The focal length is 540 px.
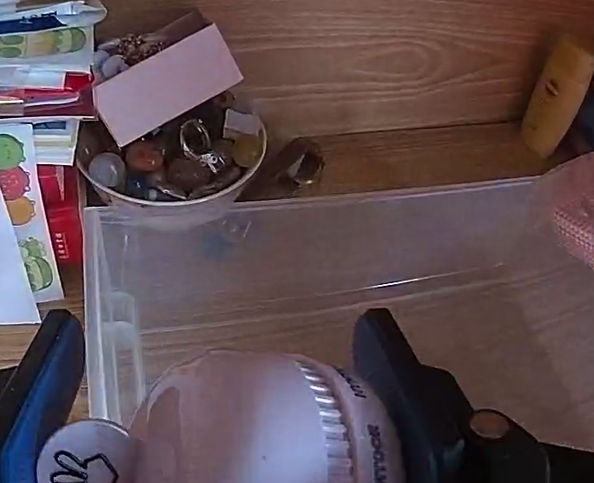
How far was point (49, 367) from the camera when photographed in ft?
0.296

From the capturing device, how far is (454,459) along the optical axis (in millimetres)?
79

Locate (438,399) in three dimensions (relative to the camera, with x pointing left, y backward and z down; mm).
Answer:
(-26, -92, 29)

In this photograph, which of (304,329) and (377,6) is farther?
(377,6)

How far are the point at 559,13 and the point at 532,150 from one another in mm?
120

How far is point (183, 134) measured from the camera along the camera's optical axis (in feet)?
0.865

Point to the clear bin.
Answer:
(393, 265)

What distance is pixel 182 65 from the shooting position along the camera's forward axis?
0.785 feet

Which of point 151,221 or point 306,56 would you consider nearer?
point 151,221

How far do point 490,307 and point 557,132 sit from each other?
0.190 metres

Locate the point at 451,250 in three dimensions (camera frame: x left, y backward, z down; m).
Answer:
(-0.089, -0.301, 0.006)

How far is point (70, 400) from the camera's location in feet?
0.316

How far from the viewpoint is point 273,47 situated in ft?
1.071

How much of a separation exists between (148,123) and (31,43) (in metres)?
0.080

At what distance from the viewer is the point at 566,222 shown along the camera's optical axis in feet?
0.584

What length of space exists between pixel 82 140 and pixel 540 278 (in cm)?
29.4

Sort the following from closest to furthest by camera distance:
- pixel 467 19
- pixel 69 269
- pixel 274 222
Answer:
pixel 274 222 < pixel 69 269 < pixel 467 19

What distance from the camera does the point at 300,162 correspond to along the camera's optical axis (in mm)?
359
